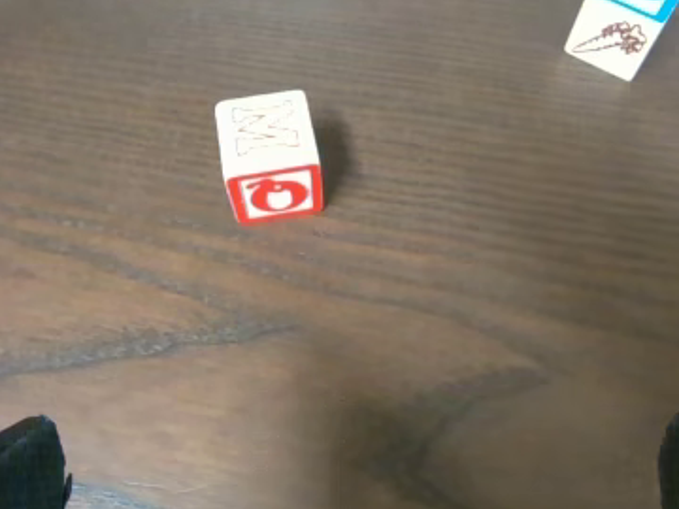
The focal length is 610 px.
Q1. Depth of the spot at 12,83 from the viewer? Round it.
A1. 24 centimeters.

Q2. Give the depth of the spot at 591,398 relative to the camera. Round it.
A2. 18 centimeters.

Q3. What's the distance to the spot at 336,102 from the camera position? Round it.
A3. 24 centimeters.

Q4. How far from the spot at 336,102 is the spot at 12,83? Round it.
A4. 13 centimeters.

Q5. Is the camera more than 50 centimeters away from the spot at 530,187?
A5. No.

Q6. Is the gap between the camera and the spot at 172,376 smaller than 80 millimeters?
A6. No.

